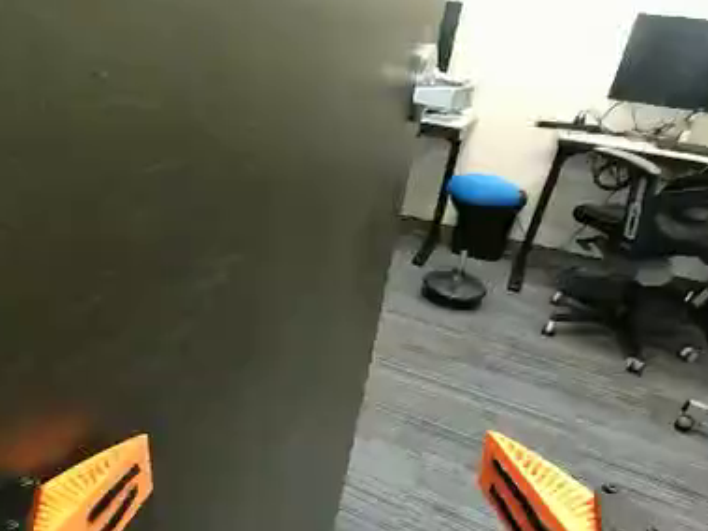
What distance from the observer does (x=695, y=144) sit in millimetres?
2500

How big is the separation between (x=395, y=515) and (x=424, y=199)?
2429 mm

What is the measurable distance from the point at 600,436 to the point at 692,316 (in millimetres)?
1483

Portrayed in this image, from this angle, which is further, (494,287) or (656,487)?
(494,287)

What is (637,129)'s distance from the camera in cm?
262.6

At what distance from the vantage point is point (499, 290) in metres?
2.62

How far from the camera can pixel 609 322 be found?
93.25 inches

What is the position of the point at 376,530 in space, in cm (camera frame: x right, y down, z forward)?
(6.2, 68.2, 106.9)

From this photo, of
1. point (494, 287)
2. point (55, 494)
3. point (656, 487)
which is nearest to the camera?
point (55, 494)

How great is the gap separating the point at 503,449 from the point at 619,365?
7.219 feet

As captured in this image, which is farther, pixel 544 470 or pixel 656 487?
pixel 656 487

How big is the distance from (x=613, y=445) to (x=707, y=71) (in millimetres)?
1806

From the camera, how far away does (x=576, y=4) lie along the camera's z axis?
257.9 centimetres

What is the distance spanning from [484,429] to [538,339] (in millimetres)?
785

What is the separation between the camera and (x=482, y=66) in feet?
9.25

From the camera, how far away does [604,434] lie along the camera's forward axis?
1.58 m

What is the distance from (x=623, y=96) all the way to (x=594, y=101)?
18.3cm

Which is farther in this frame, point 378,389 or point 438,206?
point 438,206

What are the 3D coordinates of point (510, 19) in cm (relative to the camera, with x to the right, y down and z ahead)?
(80.6, -126.6, 269.9)

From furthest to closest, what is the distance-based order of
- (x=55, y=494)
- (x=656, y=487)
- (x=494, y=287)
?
(x=494, y=287), (x=656, y=487), (x=55, y=494)

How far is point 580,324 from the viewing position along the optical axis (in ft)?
7.72

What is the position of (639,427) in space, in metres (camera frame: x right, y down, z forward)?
(1.028, 0.588, 1.642)

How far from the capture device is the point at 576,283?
266.6cm
